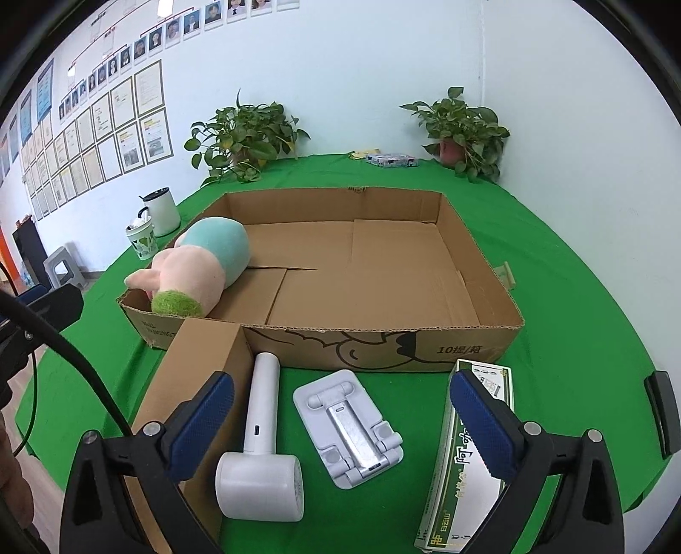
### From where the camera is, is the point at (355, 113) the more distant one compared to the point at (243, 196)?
Yes.

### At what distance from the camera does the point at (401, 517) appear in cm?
15.5

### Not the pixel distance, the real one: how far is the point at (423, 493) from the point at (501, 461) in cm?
16.1

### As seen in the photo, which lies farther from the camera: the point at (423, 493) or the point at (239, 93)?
point at (239, 93)

